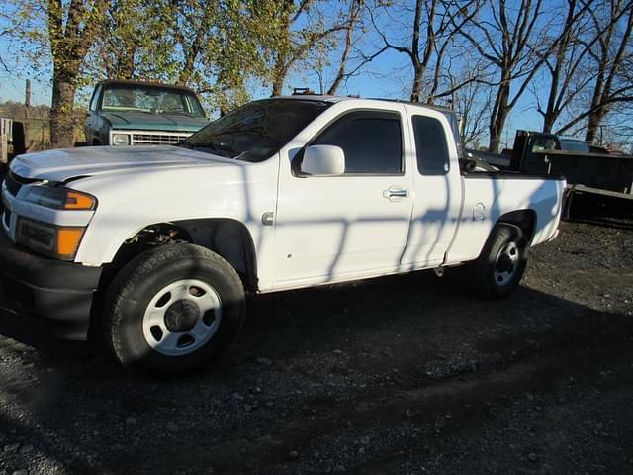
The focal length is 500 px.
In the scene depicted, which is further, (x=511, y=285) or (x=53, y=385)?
(x=511, y=285)

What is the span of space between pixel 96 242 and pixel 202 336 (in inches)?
36.7

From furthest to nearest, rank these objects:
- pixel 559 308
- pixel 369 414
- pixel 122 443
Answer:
pixel 559 308 → pixel 369 414 → pixel 122 443

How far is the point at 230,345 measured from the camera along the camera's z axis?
3506mm

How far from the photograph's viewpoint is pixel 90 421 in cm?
280

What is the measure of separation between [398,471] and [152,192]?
209cm

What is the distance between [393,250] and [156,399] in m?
2.20

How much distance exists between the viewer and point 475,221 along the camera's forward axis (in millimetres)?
4906

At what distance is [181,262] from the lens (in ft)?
10.3

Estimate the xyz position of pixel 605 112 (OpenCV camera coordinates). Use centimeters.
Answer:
(1481, -640, 2584)

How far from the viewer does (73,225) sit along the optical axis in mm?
2840

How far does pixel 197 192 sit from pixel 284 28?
39.8 feet

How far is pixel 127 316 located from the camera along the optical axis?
9.95 feet

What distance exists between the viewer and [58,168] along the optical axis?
3.15 m

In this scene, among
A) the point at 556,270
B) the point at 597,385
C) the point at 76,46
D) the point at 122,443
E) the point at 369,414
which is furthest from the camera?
the point at 76,46

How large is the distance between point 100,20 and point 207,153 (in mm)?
9148

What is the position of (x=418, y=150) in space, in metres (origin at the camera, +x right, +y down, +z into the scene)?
(0.89, -0.75, 4.38)

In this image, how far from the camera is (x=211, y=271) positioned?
129 inches

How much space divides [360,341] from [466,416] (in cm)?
121

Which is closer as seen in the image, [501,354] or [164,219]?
[164,219]

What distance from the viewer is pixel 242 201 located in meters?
3.36

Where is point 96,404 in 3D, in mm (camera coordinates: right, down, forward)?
(-1292, 978, 2965)

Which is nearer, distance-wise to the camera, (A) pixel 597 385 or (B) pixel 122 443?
(B) pixel 122 443
